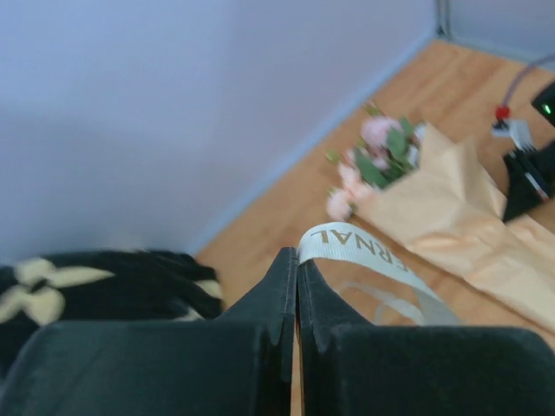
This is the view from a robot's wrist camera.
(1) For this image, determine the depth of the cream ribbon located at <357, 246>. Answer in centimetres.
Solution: roughly 14.1 centimeters
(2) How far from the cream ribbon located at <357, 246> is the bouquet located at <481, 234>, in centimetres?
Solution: roughly 56.6 centimeters
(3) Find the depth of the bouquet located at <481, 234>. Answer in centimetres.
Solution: roughly 61.0 centimeters
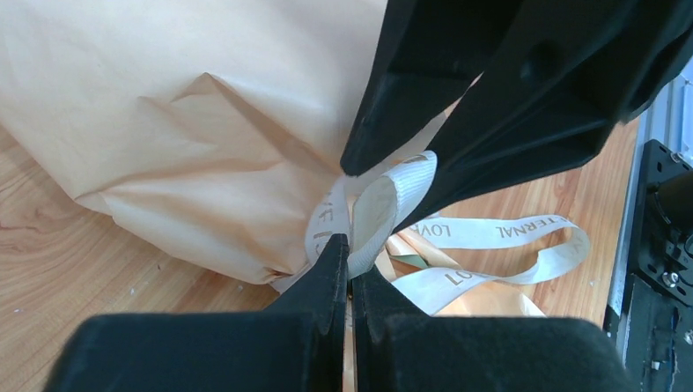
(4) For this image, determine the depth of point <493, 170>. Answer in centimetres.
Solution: roughly 13.5 centimeters
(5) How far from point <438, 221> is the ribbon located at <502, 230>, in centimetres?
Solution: roughly 6.1 centimeters
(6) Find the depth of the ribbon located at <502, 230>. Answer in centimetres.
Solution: roughly 31.1 centimeters
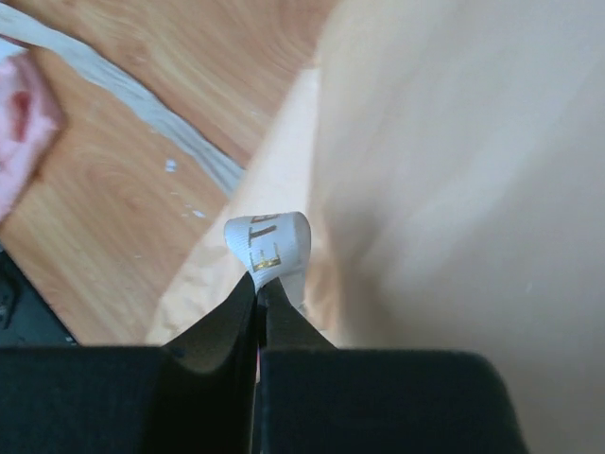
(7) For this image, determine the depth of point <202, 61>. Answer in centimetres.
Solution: roughly 25.9 centimeters
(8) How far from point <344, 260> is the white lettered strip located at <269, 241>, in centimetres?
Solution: roughly 11.5 centimeters
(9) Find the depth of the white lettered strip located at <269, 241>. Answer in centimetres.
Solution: roughly 13.2 centimeters
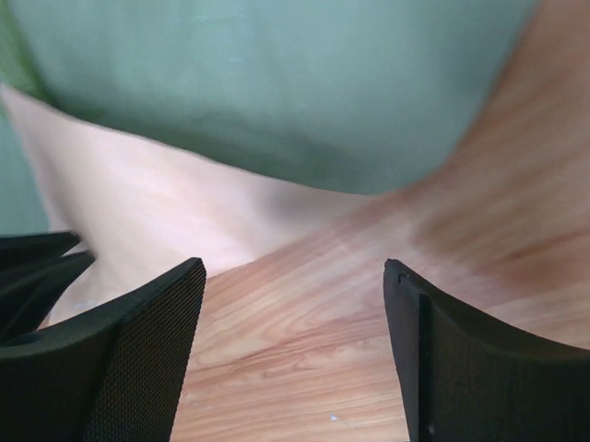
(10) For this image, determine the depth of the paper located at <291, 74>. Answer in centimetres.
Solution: roughly 16.5 centimeters
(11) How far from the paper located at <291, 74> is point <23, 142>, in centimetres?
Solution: roughly 24.1 centimeters
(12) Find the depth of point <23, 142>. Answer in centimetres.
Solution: roughly 29.9 centimeters
